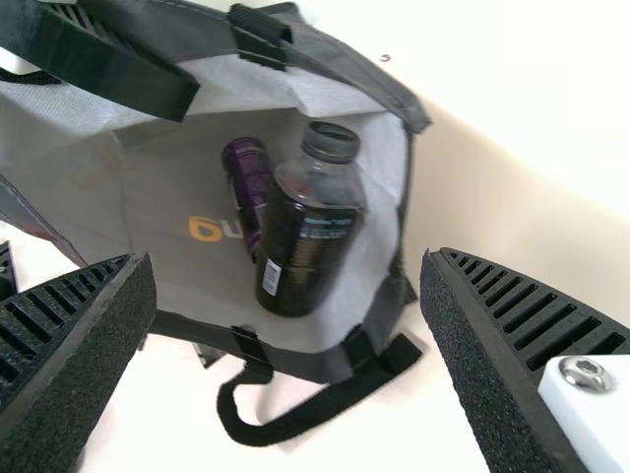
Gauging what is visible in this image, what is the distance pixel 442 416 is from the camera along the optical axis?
0.982 ft

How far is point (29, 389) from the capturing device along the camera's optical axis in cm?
6.3

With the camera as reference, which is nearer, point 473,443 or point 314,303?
point 473,443

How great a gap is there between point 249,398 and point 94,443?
15.2cm

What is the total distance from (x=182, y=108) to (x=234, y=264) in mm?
222

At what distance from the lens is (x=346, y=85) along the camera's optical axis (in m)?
0.217

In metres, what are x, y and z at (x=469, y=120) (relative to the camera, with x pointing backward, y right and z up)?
(-0.448, 0.179, 0.134)

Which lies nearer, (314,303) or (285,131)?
(314,303)

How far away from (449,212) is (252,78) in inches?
10.06

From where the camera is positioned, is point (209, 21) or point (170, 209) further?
point (170, 209)

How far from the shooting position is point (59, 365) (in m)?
0.069

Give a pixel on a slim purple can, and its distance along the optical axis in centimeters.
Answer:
[252,187], 40.8 centimeters

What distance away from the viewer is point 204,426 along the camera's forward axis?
0.338 meters

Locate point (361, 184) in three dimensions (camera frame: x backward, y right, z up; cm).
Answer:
(-30.0, 3.6, 4.0)

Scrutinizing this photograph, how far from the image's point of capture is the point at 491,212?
1.248ft

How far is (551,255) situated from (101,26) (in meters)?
0.370

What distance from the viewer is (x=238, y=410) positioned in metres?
0.337

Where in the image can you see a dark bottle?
(306, 232)

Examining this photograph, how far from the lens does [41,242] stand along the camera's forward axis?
0.511m
